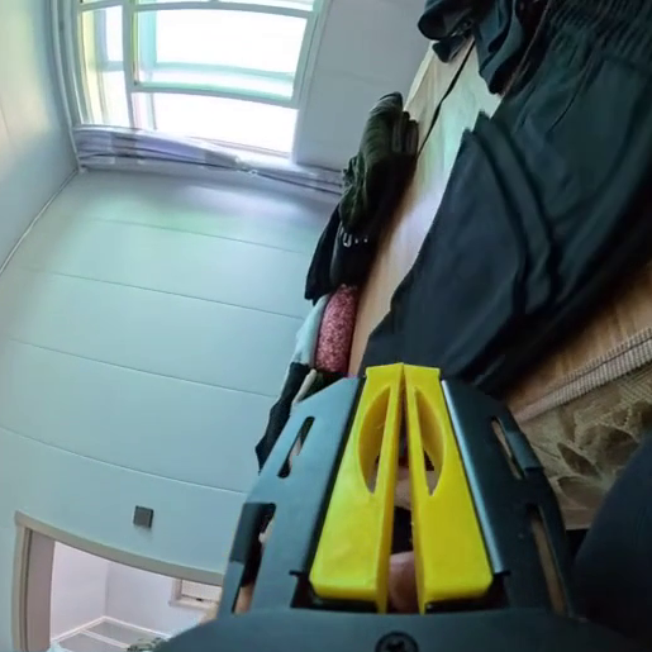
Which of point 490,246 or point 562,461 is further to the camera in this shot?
point 490,246

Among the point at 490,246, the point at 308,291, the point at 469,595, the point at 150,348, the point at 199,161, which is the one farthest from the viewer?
the point at 199,161

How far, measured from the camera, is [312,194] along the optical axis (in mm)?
2469

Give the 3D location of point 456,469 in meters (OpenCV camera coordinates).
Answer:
(0.029, 0.033, 0.072)

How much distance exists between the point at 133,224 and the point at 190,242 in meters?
0.473

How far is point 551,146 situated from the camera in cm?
18.7

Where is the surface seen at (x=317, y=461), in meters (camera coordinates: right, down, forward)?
(-0.003, 0.032, 0.080)

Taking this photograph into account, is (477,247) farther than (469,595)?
Yes

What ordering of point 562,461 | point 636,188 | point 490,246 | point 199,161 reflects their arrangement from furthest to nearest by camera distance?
point 199,161, point 490,246, point 562,461, point 636,188

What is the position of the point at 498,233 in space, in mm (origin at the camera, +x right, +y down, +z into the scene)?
(122, -71, 235)

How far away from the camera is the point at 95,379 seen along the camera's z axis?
173.1 centimetres

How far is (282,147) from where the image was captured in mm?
2409

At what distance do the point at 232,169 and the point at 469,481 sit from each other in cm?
272.3

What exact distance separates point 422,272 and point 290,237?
80.82 inches

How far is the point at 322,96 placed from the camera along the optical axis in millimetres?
1932

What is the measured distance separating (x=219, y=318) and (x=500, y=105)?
1.893 metres

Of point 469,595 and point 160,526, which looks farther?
point 160,526

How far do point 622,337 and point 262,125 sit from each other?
103.81 inches

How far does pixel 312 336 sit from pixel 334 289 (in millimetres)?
180

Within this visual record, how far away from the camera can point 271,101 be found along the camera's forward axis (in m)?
2.099

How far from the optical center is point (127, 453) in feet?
5.184

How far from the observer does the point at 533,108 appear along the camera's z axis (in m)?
0.213

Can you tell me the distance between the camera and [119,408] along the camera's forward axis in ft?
5.509
